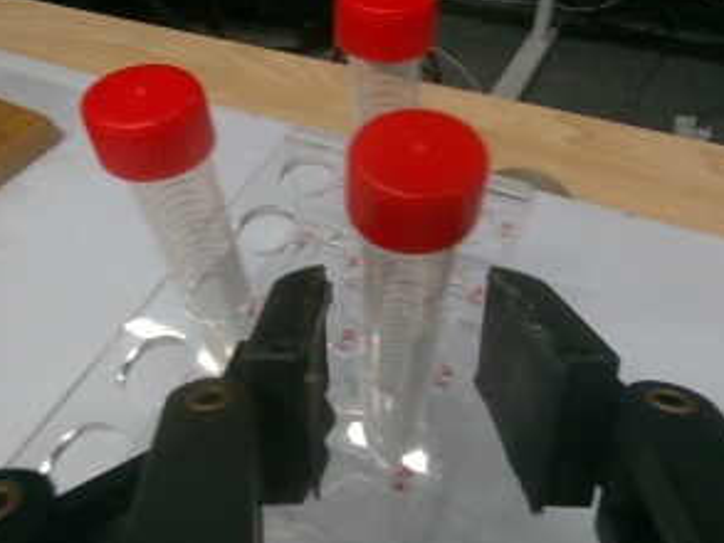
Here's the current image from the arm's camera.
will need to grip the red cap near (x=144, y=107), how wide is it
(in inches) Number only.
0.8
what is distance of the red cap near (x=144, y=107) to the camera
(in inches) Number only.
3.4
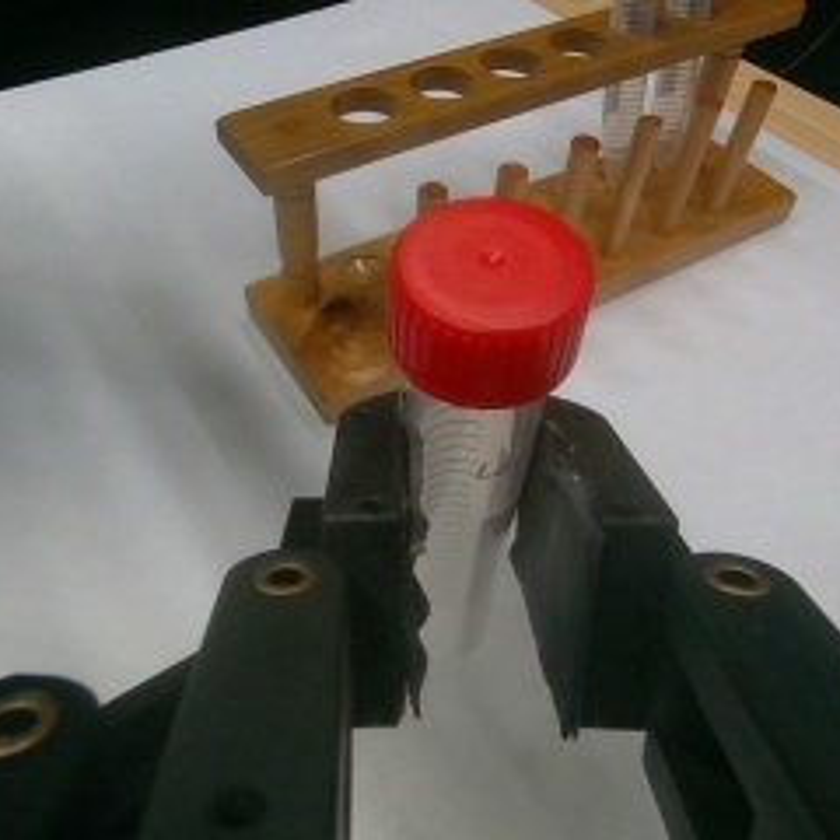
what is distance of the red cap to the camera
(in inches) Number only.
2.4
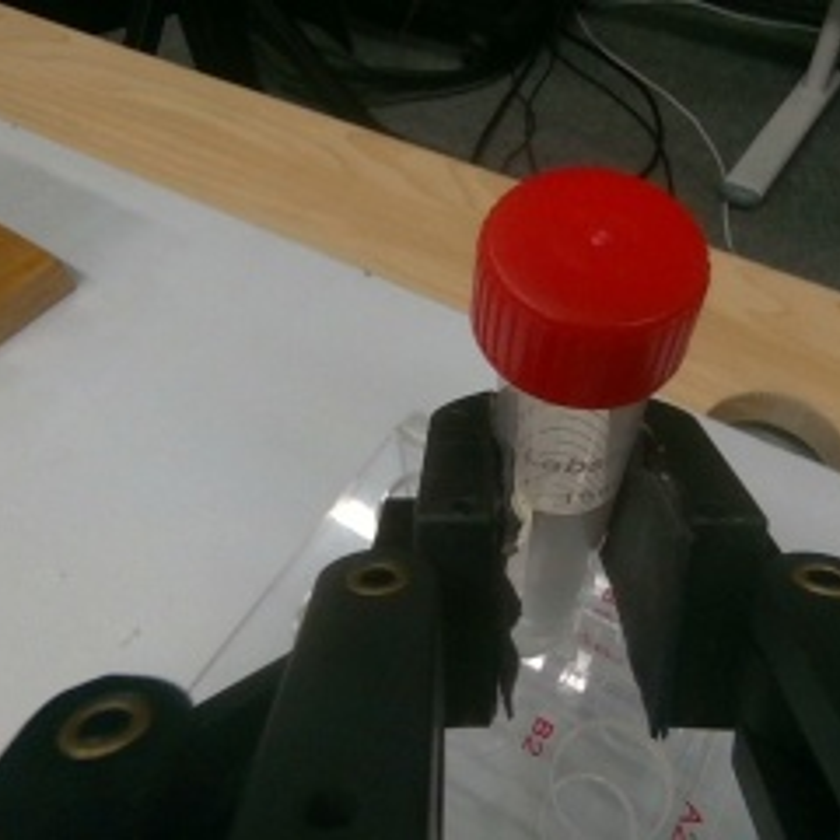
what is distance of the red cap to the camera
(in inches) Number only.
2.1
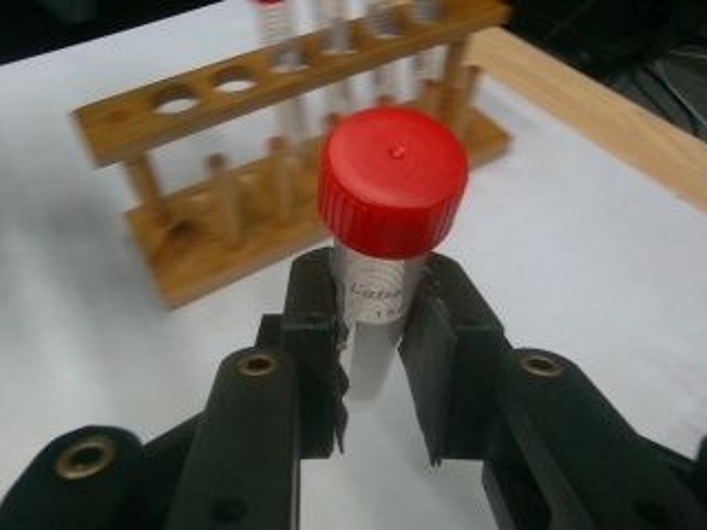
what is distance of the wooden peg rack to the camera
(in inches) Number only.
10.1
